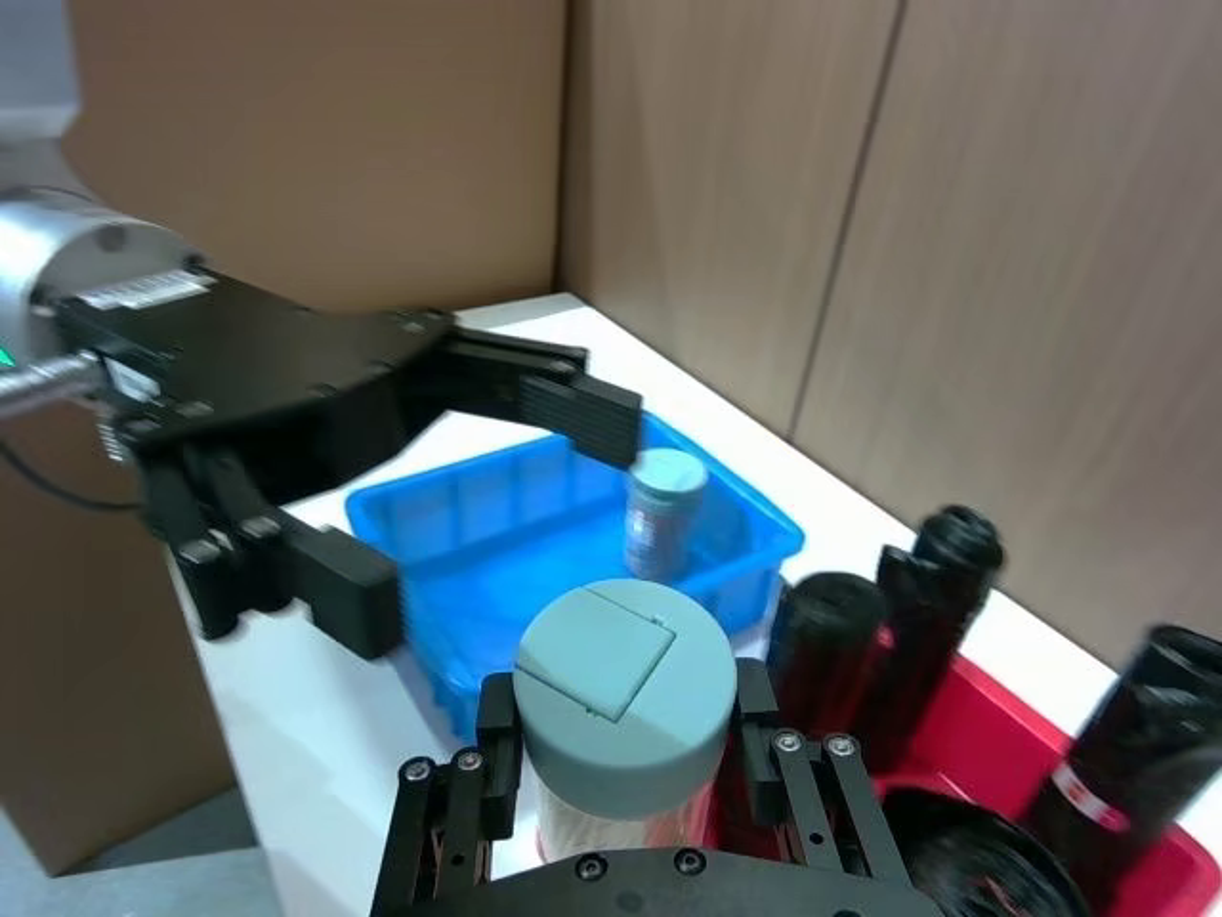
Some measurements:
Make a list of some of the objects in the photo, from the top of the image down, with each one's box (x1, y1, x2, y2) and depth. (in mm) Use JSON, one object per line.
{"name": "blue plastic basket", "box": [346, 415, 804, 741], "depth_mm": 531}
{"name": "small bottle with teal cap", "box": [626, 449, 708, 583], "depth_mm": 477}
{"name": "dark bottle with black cap", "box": [852, 506, 1004, 774], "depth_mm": 343}
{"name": "dark bottle with black cap", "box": [768, 573, 886, 737], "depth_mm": 281}
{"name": "small bottle with teal cap", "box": [514, 579, 737, 862], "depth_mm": 129}
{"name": "dark bottle with black cap", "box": [1023, 625, 1222, 913], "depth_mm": 281}
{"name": "red plastic basket", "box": [882, 657, 1222, 917], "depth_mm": 391}

